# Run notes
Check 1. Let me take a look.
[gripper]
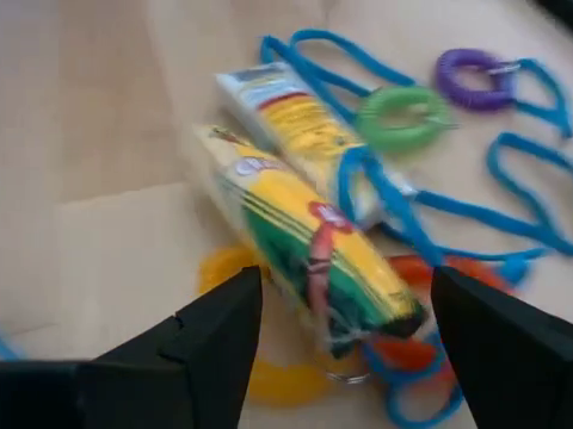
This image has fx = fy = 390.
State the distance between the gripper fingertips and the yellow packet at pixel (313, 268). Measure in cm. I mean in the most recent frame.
1.2 centimetres

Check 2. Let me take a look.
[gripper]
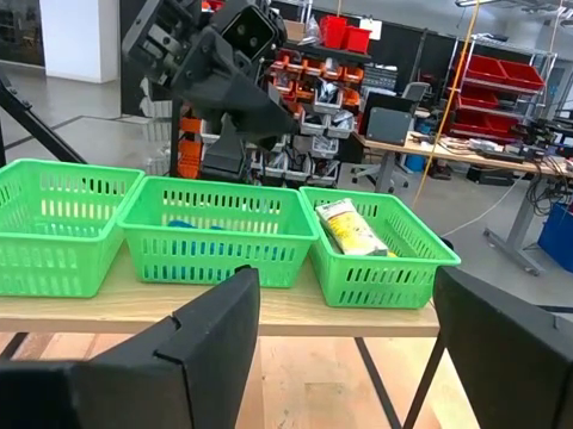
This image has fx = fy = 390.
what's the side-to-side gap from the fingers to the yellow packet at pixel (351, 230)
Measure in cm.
Right 2.7 centimetres

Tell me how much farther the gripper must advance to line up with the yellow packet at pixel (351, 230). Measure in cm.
22.0 centimetres

